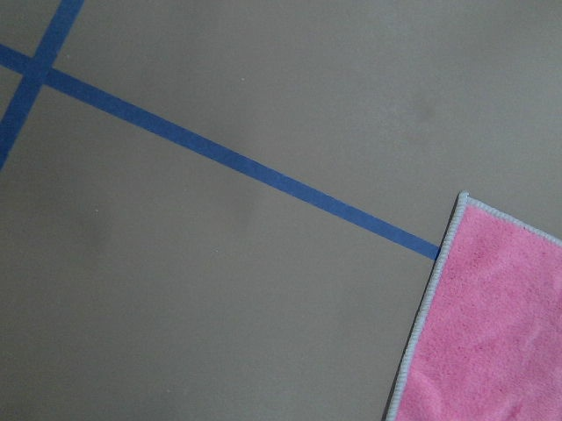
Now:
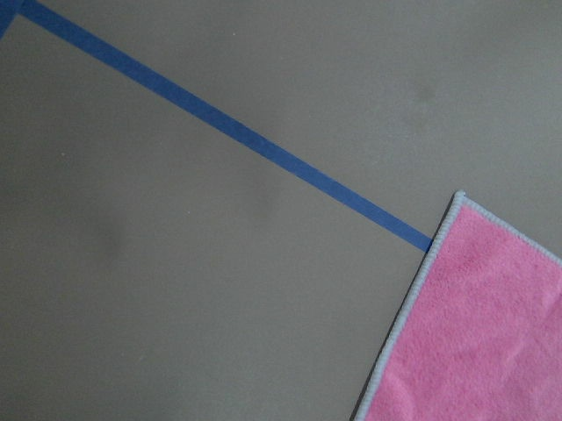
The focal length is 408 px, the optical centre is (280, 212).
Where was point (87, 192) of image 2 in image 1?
[119, 241]
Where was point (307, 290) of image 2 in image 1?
[330, 304]
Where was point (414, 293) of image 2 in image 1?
[430, 293]
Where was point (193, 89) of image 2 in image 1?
[204, 133]
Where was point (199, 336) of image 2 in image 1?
[236, 358]
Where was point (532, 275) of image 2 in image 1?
[541, 262]
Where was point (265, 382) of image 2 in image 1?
[301, 393]
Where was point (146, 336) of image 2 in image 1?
[187, 364]
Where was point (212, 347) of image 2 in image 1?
[248, 367]
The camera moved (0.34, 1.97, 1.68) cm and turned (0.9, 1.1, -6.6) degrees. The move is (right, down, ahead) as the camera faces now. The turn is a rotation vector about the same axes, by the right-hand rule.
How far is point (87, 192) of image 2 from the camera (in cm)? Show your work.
Match in image 1: (119, 241)
Lens distortion: small
With the camera's turn undone = (119, 241) rotated by (-0.9, -1.1, 6.6) degrees = (107, 228)
Parallax in y = 228 - 192 = 36 px
Pixels from centre = 228 - 212 = 16 px
Depth = (focal length × move down - pixels from centre × move ahead) / parallax = (408 × 1.97 - 16 × 1.68) / 36 = (803.76 - 26.88) / 36 = 776.88 / 36 = 21.6 cm
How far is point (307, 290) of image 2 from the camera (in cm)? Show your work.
Match in image 1: (330, 304)
Lens distortion: small
With the camera's turn undone = (330, 304) rotated by (-0.9, -1.1, 6.6) degrees = (311, 315)
Parallax in y = 315 - 290 = 25 px
Pixels from centre = 315 - 212 = 103 px
Depth = (focal length × move down - pixels from centre × move ahead) / parallax = (408 × 1.97 - 103 × 1.68) / 25 = (803.76 - 173.04) / 25 = 630.72 / 25 = 25.2 cm
